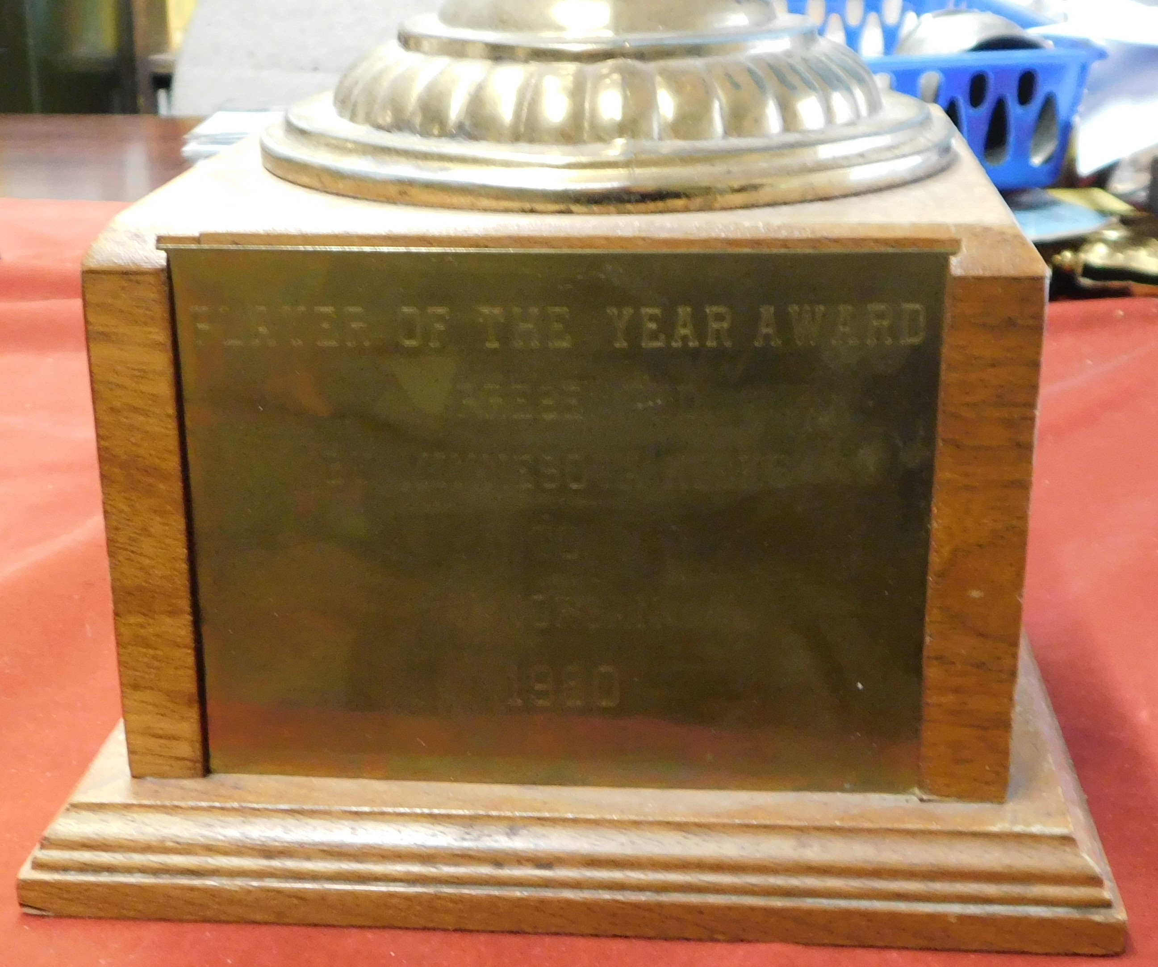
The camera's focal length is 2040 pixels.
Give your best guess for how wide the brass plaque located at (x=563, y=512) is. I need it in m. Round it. 0.13 m
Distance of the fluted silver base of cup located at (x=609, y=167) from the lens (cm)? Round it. 37 cm
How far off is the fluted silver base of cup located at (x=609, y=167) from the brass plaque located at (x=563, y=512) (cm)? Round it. 6 cm
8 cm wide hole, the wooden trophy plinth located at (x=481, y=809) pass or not no
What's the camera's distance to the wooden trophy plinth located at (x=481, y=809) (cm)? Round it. 38 cm
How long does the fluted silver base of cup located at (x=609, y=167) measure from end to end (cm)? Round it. 13 cm
